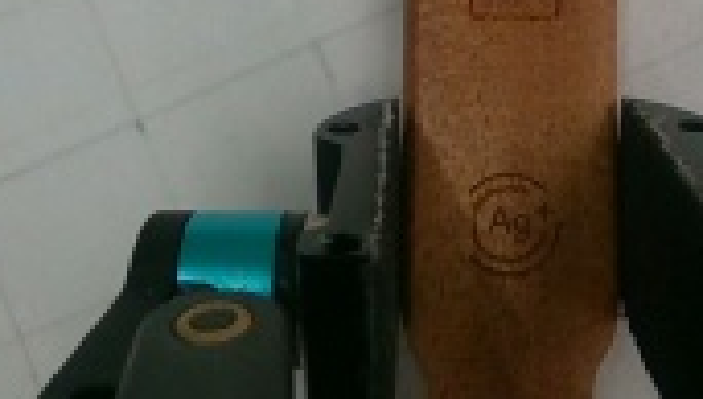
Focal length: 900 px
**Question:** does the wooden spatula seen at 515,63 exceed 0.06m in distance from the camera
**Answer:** Yes.

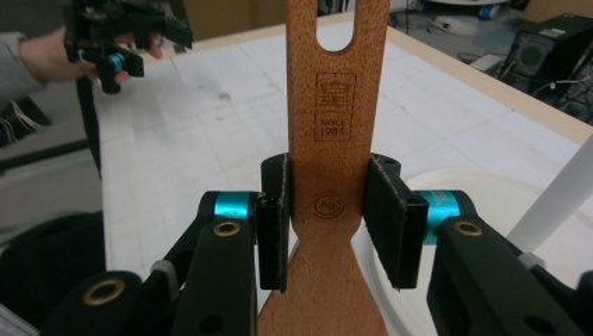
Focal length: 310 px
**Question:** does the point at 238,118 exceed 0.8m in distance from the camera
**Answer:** No.

